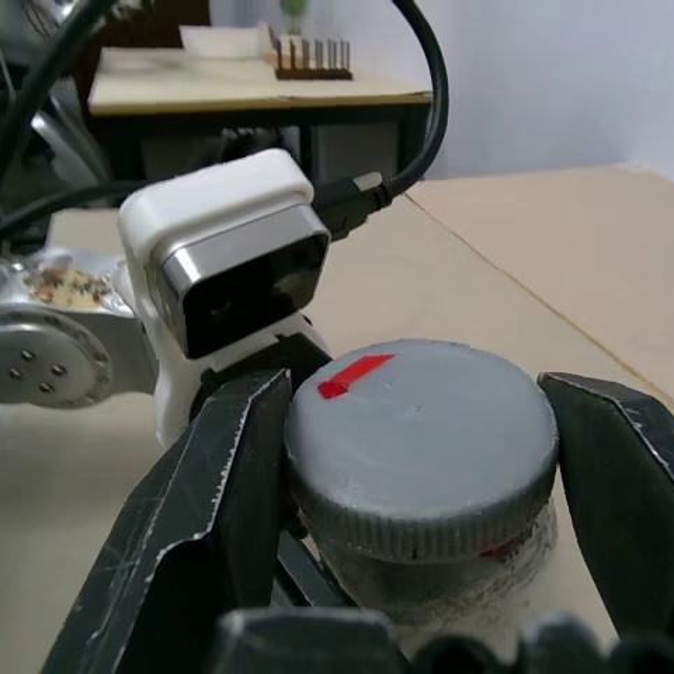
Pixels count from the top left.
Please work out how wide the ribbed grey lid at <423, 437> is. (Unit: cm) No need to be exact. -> 4
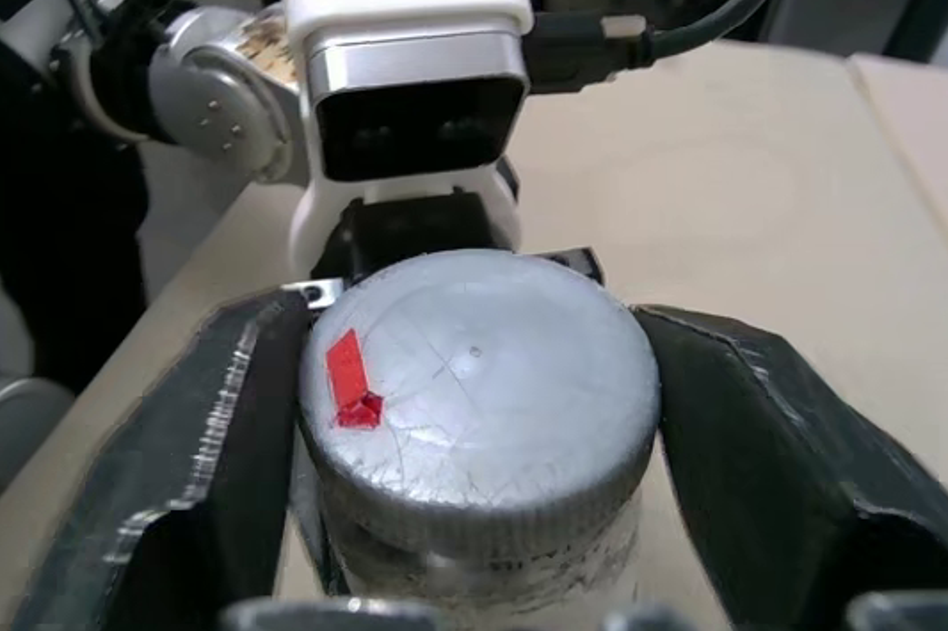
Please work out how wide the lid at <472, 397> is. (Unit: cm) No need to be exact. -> 5
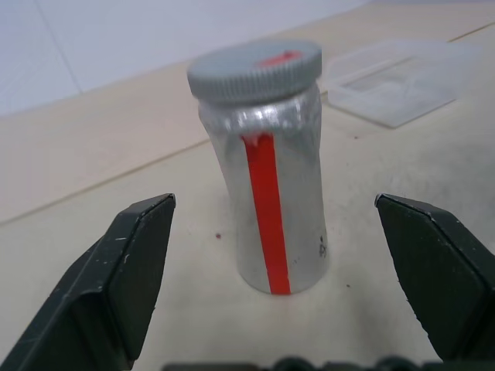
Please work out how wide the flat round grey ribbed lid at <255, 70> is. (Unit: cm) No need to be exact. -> 2
